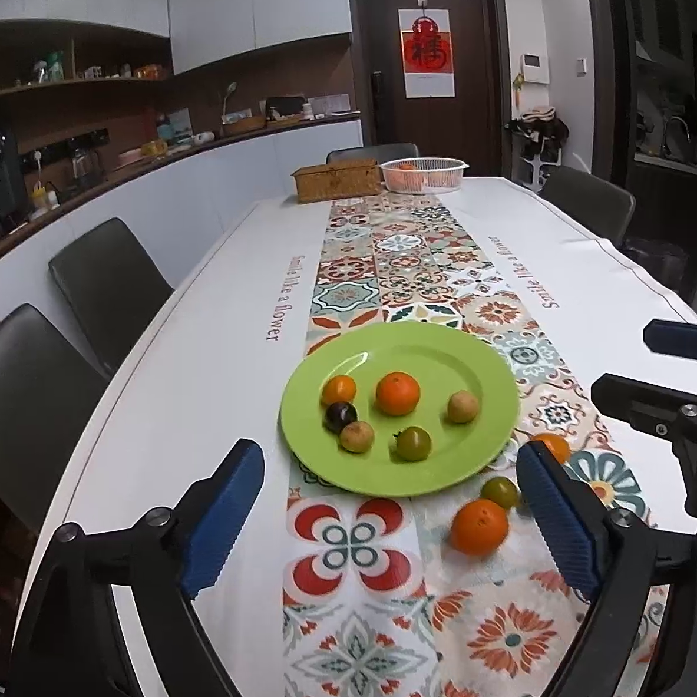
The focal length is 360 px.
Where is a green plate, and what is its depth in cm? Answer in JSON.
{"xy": [476, 358], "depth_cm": 36.0}
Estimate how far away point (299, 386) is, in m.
0.34
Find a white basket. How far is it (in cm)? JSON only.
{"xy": [424, 172], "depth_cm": 91.0}
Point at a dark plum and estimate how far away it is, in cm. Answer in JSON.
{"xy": [341, 415], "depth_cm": 30.3}
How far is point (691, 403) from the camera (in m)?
0.09
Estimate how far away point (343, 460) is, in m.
0.28
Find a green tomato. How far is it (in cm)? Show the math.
Location: (413, 442)
Edge pixels: (410, 461), (417, 426)
Apparent span = √((417 − 410)² + (461 − 426)²) = 36 px
Actual span ≈ 2.8 cm
Depth = focal length × actual span ÷ apparent span = 360 × 2.8 ÷ 36 = 28.0 cm
